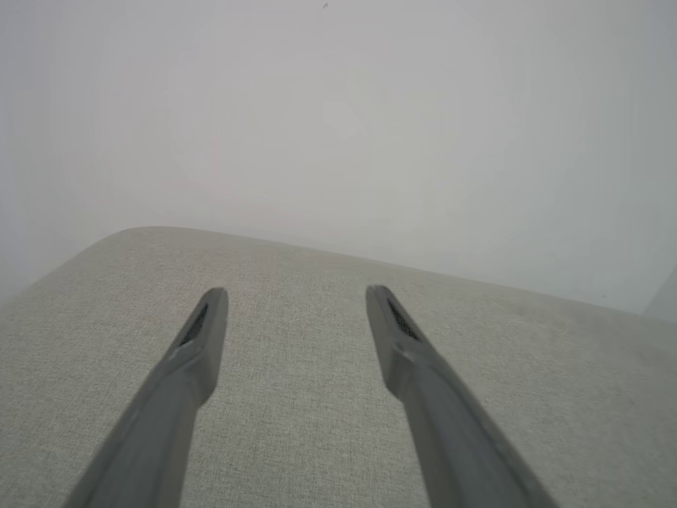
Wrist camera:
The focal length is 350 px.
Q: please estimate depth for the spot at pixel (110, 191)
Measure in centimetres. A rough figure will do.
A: The depth is 62 centimetres.
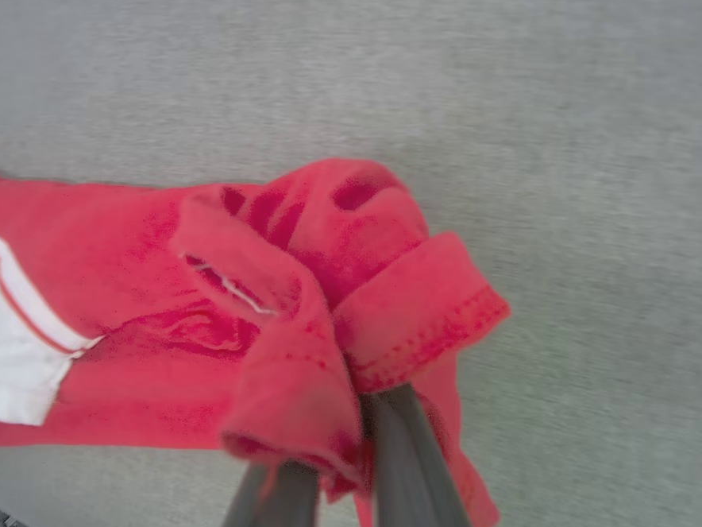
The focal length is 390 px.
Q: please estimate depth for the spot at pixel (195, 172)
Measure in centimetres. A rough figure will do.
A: The depth is 19 centimetres.
